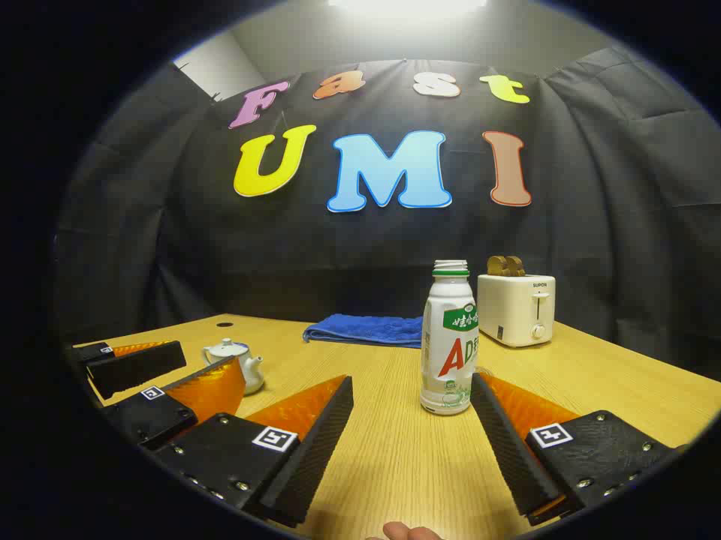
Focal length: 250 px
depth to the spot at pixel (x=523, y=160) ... 56.6 cm
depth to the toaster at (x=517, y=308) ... 37.6 cm
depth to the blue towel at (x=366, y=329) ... 51.7 cm
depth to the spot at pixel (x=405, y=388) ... 28.9 cm
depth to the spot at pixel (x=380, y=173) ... 63.3 cm
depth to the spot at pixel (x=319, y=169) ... 67.1 cm
